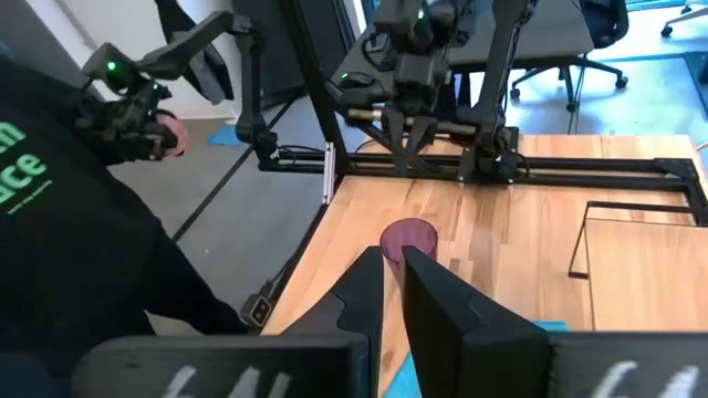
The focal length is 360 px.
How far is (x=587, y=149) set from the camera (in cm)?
80.9

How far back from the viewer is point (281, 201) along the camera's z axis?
2.218 m

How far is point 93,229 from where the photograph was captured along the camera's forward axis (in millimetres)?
740

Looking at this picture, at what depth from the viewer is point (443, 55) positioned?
17.67 inches

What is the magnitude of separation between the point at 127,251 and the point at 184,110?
2897 mm

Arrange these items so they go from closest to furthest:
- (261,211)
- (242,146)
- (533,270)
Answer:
(533,270) → (261,211) → (242,146)

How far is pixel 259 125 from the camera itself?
37.53 inches

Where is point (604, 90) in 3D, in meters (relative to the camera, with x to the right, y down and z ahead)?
(1.587, -0.712, 2.312)

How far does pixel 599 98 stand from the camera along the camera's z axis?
88.92 inches

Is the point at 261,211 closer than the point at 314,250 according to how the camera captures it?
No

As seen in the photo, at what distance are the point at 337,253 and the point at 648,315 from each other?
52.5 centimetres

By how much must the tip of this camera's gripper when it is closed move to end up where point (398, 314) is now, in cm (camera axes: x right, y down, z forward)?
(5.7, 18.7, 52.8)

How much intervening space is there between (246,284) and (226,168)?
3.739ft

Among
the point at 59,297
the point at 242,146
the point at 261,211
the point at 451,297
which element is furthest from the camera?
the point at 242,146

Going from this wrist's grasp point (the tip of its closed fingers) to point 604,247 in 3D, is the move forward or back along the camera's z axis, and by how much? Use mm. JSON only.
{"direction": "forward", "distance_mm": 371}

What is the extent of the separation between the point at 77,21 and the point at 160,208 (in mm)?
1596

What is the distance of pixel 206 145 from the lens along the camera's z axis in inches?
116.53

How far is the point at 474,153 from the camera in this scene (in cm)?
84.5

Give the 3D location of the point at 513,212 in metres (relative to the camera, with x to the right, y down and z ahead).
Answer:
(0.316, 0.028, 0.739)

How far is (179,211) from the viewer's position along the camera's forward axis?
2369 mm

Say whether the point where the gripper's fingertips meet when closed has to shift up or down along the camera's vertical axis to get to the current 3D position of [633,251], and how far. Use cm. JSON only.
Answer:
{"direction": "down", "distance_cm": 5.0}

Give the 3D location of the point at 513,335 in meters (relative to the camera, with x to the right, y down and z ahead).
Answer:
(0.025, 0.022, 0.058)

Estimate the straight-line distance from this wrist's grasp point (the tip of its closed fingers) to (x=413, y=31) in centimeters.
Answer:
37.6

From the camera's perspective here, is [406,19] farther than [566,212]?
No

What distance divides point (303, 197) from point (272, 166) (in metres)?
1.161

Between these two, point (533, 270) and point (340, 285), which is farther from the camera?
point (533, 270)

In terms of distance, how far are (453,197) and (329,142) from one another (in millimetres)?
327
